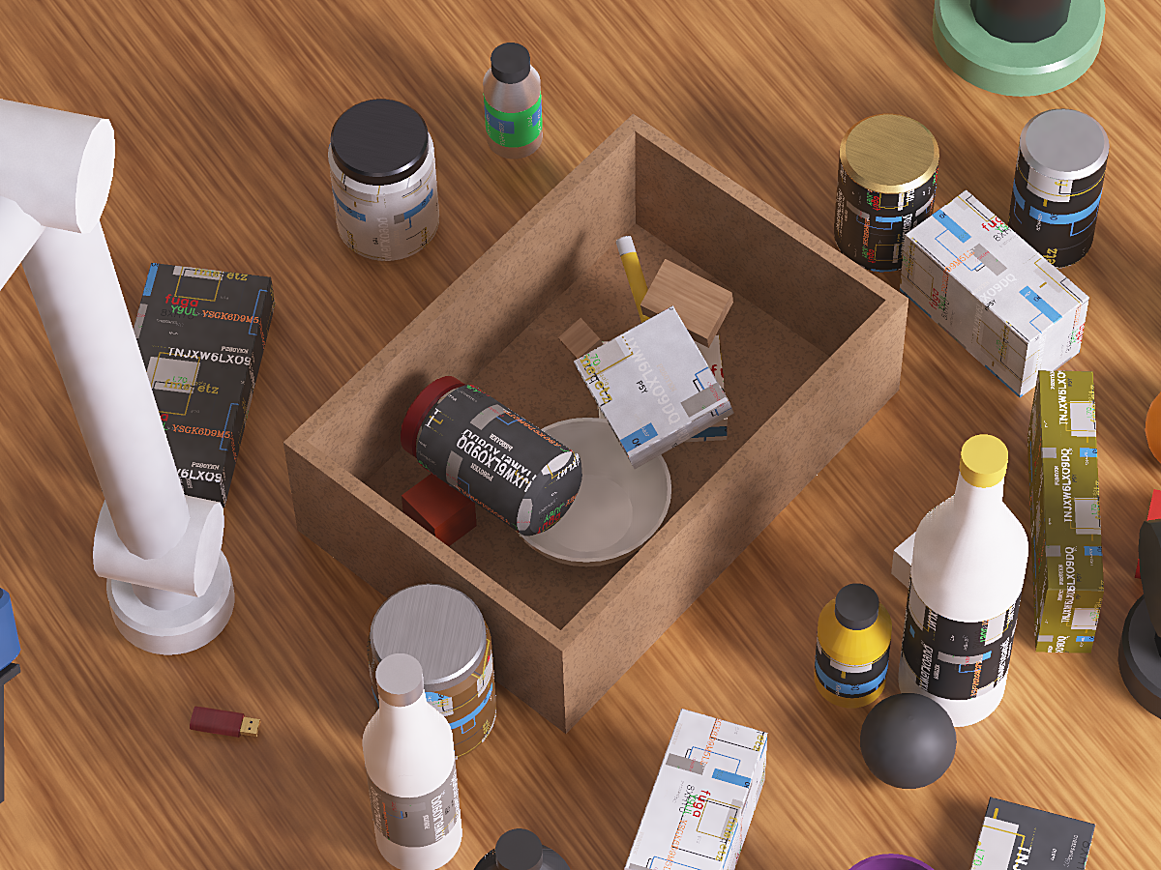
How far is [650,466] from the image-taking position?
2.617 m

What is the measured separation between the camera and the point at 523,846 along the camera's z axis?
7.459 ft

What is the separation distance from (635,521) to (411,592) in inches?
8.79

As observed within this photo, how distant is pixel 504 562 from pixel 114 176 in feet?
1.541

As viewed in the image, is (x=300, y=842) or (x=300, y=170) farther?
(x=300, y=170)

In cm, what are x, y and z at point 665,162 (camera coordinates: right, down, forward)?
(6.3, -20.2, 266.7)

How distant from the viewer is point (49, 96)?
9.331 ft

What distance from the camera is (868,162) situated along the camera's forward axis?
2.658 m

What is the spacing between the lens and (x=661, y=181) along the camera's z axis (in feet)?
8.826

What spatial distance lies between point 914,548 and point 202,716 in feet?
1.718

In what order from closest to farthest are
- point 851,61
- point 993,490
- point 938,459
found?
point 993,490 < point 938,459 < point 851,61

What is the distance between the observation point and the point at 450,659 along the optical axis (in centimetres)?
243.0

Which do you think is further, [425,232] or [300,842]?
[425,232]

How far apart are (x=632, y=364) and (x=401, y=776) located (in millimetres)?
385

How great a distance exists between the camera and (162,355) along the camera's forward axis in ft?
8.740

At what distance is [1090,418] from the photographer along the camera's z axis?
2558 millimetres

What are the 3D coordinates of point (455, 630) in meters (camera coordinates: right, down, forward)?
(-0.085, 0.133, 2.442)
